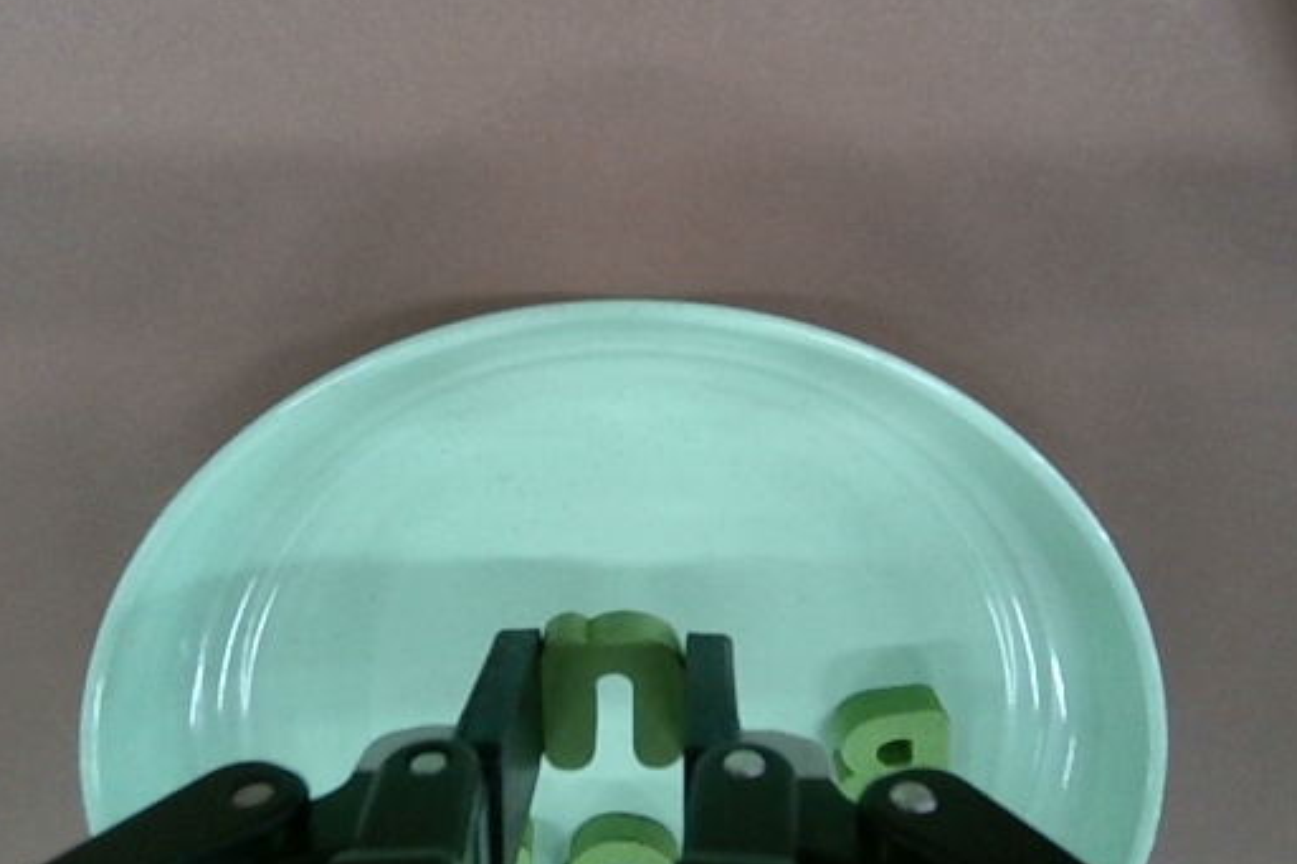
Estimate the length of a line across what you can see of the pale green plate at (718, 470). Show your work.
Real size ≈ 16.8 cm
Opposite edges: (140, 550), (1142, 609)
Size in pixels = √((1142 − 140)² + (609 − 550)²) = 1004 px
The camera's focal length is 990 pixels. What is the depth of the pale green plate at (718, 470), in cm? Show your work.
Depth = focal length × real size / size in pixels = 990 × 16.8 / 1004 = 16.6 cm
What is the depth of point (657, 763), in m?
0.158
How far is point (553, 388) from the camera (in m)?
0.176
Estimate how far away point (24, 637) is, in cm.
19.6
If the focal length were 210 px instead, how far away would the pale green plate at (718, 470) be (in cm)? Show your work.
Depth = focal length × real size / size in pixels = 210 × 16.8 / 1004 = 3.5 cm
